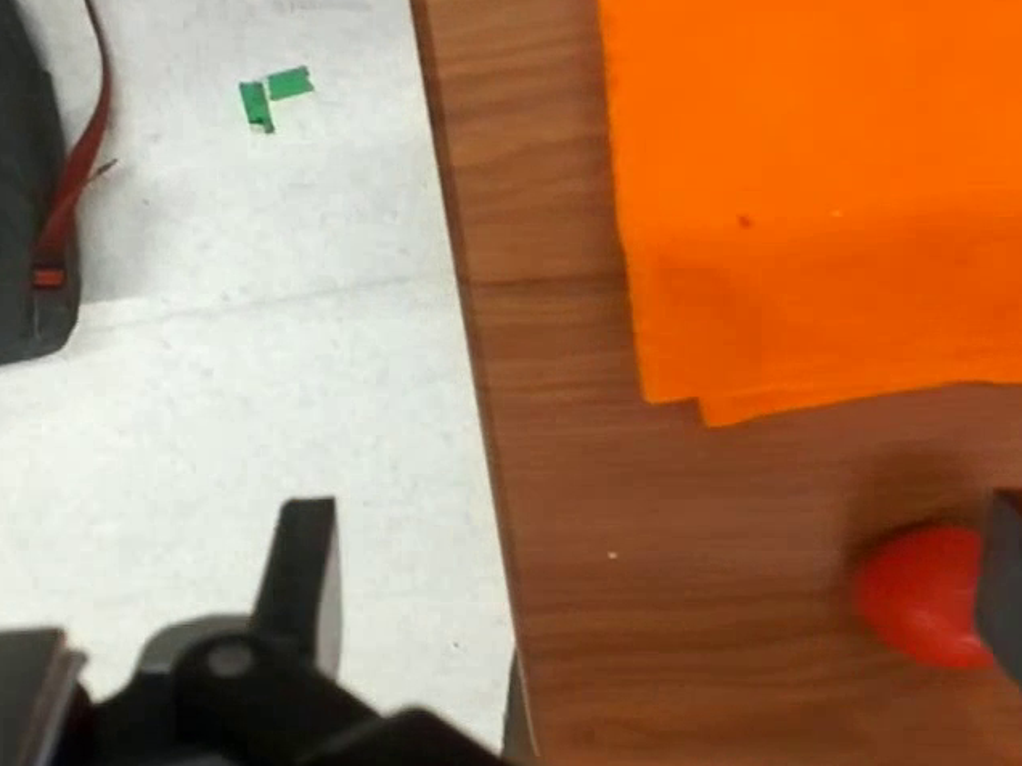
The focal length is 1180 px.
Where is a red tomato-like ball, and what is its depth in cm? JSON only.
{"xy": [913, 580], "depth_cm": 34.9}
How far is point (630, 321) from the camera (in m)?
0.363
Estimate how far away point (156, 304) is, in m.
1.190
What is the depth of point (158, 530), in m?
1.295
